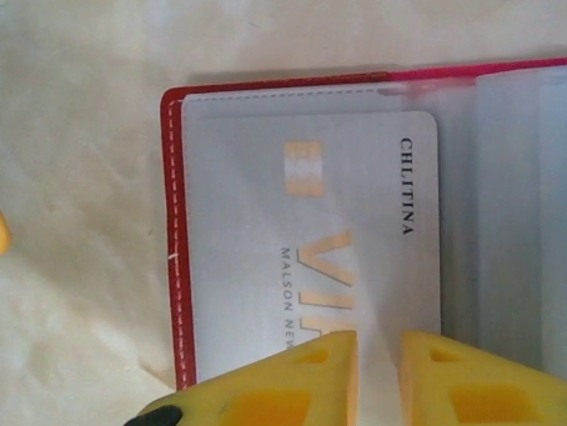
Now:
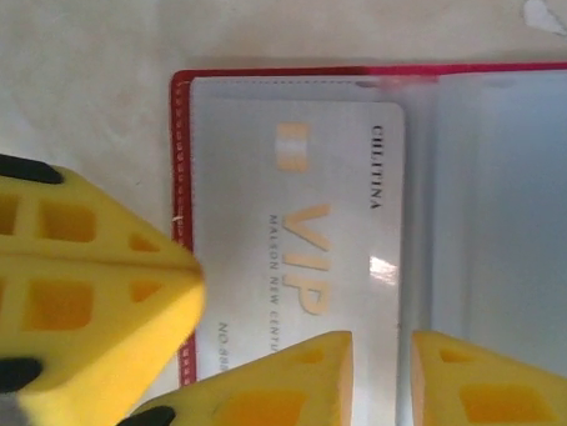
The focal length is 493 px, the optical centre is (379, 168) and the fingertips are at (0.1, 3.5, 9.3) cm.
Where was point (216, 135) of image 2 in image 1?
[213, 159]
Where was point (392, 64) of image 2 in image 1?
[423, 67]
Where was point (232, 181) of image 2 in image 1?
[237, 211]
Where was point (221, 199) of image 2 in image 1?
[224, 232]
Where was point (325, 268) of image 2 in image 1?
[349, 306]
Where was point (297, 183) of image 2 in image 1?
[312, 209]
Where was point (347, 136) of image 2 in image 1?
[369, 152]
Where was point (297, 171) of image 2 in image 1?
[311, 196]
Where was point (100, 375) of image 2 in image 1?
out of view
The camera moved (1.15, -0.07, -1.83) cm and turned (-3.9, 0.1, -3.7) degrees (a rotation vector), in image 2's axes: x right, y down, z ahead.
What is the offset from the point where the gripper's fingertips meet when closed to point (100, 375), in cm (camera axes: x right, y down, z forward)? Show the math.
Same point in image 1: out of view, so can't triangulate
Depth by eye ≈ 8.1 cm
Right of the camera = (x - centre x) * depth / focal length = (100 - 379) * 8.1 / 493 = -4.6 cm
Down from the camera = (y - centre y) * depth / focal length = (375 - 168) * 8.1 / 493 = 3.4 cm
From the fingertips = (right, down, depth) - fingertips = (-4.6, 3.4, 8.1) - (0.1, 3.5, 9.3) = (-4.7, -0.1, -1.2) cm
Between the fingers? maybe
